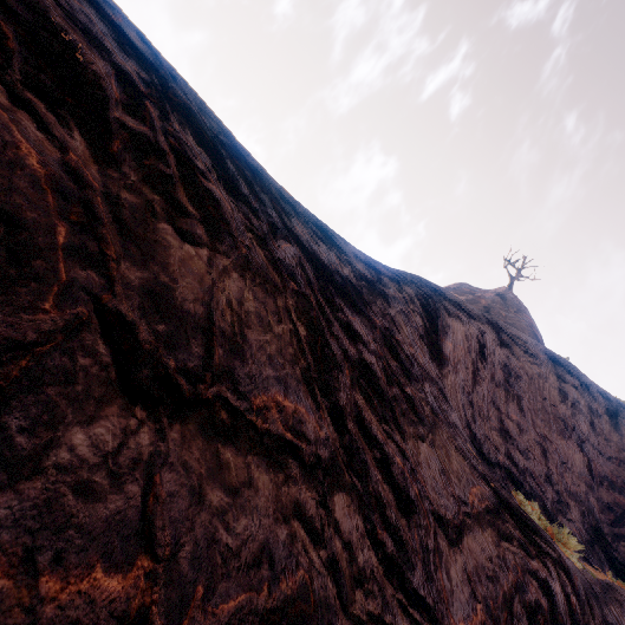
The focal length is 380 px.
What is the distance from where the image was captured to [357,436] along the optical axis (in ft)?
8.61

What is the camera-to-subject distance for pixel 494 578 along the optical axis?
10.3 feet

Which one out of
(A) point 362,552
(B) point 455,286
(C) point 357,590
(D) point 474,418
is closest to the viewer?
(C) point 357,590

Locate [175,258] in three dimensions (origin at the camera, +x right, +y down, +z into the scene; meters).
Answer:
(-0.61, -0.24, 1.74)

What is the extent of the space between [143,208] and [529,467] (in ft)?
35.2

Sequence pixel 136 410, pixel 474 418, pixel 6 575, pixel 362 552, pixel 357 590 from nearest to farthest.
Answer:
pixel 6 575, pixel 136 410, pixel 357 590, pixel 362 552, pixel 474 418

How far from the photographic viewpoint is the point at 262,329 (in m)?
2.17

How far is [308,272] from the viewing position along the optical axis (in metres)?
3.40

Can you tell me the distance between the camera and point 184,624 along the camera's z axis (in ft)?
3.27

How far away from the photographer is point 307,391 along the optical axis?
2313 mm

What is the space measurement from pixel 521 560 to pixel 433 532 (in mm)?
1471

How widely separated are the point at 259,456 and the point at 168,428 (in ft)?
1.63

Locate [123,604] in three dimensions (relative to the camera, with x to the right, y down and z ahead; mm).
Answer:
(-457, 710, 901)

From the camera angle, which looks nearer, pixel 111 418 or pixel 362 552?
pixel 111 418

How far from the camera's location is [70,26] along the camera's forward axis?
1.88 m

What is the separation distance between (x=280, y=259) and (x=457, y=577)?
2.84m

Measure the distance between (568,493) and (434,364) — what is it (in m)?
6.83

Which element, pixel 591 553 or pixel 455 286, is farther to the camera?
pixel 455 286

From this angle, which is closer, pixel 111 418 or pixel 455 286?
pixel 111 418

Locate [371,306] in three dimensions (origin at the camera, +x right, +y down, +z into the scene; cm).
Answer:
(79, -7, 494)

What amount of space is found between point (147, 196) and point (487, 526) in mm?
4080

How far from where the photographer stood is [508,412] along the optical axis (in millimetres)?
9752

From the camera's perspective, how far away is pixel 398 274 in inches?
329
